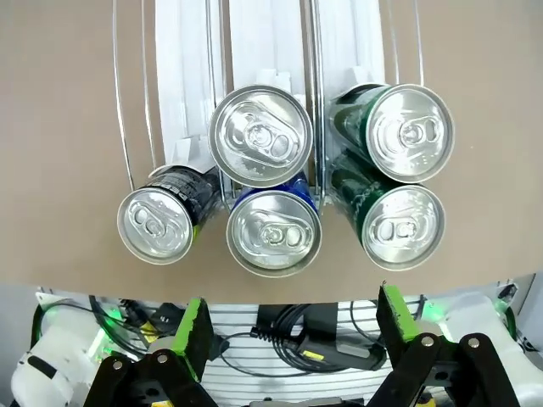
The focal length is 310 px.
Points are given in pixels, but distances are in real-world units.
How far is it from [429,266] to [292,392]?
459mm

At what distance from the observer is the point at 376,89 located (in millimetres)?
170

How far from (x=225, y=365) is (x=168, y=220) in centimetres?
50.8

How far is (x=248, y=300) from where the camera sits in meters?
0.344

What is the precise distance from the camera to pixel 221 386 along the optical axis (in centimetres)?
59.9

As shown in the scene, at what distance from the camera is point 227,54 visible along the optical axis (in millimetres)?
255

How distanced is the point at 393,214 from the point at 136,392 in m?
0.147

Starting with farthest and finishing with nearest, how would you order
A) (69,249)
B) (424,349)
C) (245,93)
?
(69,249), (245,93), (424,349)

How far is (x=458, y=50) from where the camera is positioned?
0.246m

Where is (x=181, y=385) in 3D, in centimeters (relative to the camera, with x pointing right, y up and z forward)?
(-2.7, -5.4, 8.0)

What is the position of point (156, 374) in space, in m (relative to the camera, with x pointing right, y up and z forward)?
(-0.037, -0.055, 0.086)

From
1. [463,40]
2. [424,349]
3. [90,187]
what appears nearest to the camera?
[424,349]

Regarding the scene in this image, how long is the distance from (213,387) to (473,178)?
2.115 feet

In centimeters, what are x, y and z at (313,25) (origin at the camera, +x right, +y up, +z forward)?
(3.9, 16.6, 24.4)

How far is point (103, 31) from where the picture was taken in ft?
0.817

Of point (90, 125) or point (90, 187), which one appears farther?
point (90, 187)

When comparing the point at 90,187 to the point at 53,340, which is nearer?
the point at 90,187

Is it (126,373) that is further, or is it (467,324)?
(467,324)

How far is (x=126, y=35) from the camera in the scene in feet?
0.823

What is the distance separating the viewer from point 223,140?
0.146 m

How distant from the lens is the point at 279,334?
0.504m

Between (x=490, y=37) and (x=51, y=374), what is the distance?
0.787 m

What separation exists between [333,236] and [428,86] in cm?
18.3
